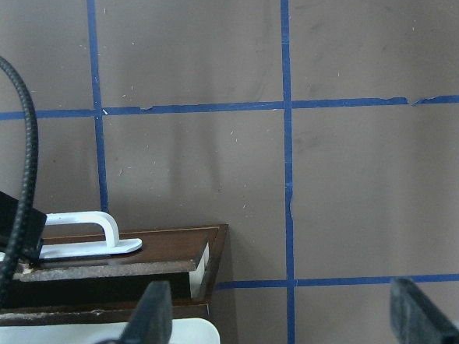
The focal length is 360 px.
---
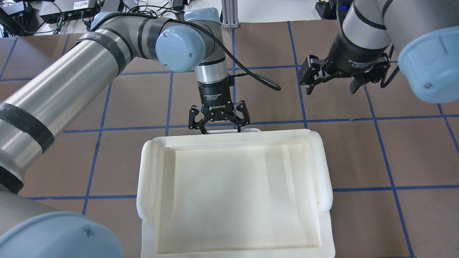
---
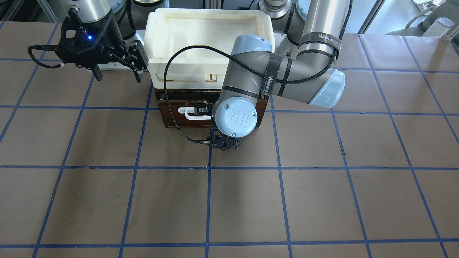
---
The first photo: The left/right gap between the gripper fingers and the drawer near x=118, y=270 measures 12.6cm left.
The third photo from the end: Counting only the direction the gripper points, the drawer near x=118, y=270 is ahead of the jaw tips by 14.0cm.
